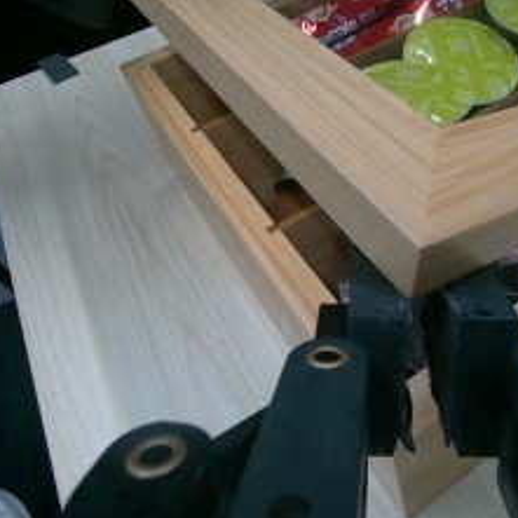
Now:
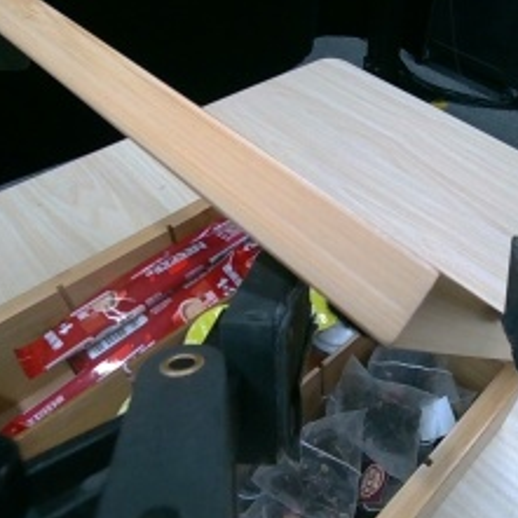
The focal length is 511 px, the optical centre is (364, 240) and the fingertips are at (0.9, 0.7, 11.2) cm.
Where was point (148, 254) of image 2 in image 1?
out of view
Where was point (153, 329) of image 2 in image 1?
[366, 41]
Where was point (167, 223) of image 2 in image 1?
out of view
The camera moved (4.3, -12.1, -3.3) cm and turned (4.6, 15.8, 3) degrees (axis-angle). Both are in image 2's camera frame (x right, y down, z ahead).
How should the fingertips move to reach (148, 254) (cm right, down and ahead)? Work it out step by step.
Match in image 1: out of view, so can't triangulate
Depth ≈ 31.3 cm
Right of the camera = (x - centre x) × depth / focal length = (148 - 364) × 31.3 / 511 = -13.2 cm
Down from the camera = (y - centre y) × depth / focal length = (254 - 240) × 31.3 / 511 = 0.9 cm
Offset = (right, down, depth) - fingertips = (-13.2, 0.9, 31.3) - (0.9, 0.7, 11.2) = (-14.1, 0.2, 20.1) cm
If I closed now, would that point be between the fingertips? no
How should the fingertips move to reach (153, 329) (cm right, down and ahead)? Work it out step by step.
Match in image 1: (366, 41)
Lens distortion: small
With the camera's turn undone = (366, 41) rotated by (-4.6, -15.8, -3) degrees = (214, 84)
Disparity in y = 84 - 329 = -245 px
Pixels from centre = 84 - 240 = -156 px
Depth = (focal length × move down - pixels from centre × move ahead) / disparity = (511 × (-12.1) - (-156) × (-3.3)) / (-245) = (-6183.1 - 514.8) / (-245) = -6697.9 / (-245) = 27.3 cm
Right of the camera = (x - centre x) × depth / focal length = (153 - 364) × 27.3 / 511 = -11.3 cm
Down from the camera = (y - centre y) × depth / focal length = (329 - 240) × 27.3 / 511 = 4.8 cm
Offset = (right, down, depth) - fingertips = (-11.3, 4.8, 27.3) - (0.9, 0.7, 11.2) = (-12.2, 4.1, 16.1) cm
If I closed now, would that point be between the fingertips? no
